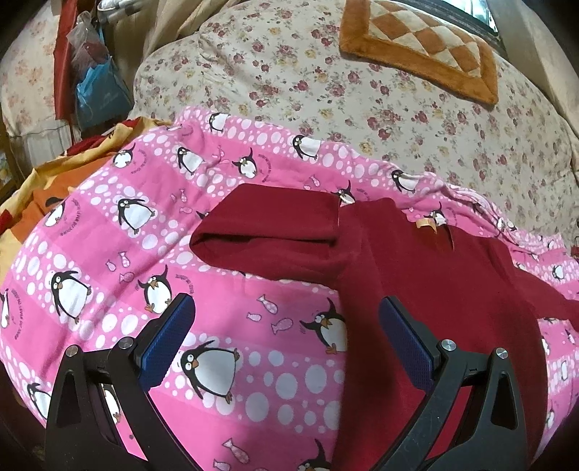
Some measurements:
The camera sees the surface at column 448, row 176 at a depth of 35.6cm.
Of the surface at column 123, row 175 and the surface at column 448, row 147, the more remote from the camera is the surface at column 448, row 147.
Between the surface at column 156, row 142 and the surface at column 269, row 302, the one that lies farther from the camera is the surface at column 156, row 142.
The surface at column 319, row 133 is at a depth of 39.4cm.
